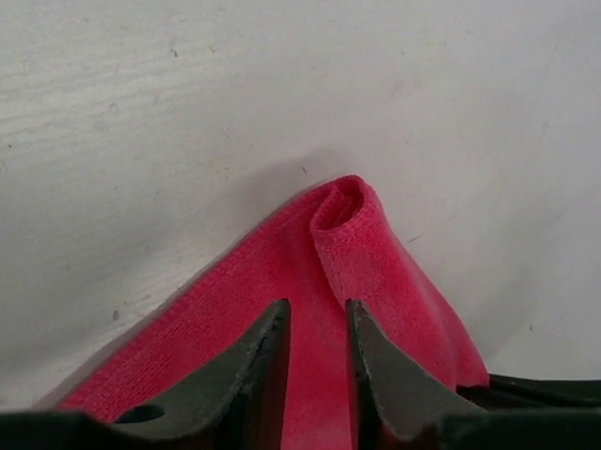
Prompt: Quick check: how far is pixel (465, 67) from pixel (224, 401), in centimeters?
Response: About 27.0cm.

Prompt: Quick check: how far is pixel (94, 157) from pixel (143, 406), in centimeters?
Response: About 13.4cm.

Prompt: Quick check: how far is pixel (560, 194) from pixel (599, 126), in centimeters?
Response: About 7.8cm.

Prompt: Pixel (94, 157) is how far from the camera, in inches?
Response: About 7.4in.

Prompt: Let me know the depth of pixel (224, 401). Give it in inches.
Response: About 3.0in.

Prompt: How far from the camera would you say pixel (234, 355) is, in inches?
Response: About 3.9in.

